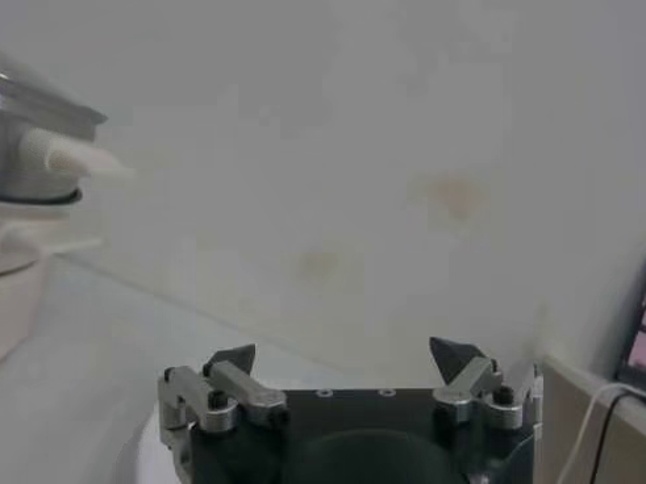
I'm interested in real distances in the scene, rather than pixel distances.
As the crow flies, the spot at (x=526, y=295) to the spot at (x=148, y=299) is 58 centimetres.
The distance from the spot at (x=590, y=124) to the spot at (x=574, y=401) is 42 centimetres.
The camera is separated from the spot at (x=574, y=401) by 58 centimetres.
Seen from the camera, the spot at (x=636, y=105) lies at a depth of 67 centimetres.
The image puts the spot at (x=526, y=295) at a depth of 69 centimetres.
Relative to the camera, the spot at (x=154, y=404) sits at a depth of 39 centimetres.
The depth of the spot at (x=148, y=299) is 61 centimetres.
